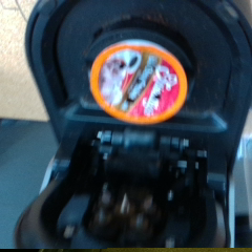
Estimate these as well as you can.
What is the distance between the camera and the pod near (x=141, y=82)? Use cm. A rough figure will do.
16
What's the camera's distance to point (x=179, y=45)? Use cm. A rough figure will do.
15
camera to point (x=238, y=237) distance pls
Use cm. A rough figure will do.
22
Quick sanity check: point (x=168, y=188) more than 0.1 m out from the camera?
yep
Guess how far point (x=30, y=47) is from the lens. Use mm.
166
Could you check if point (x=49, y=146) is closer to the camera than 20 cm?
nope
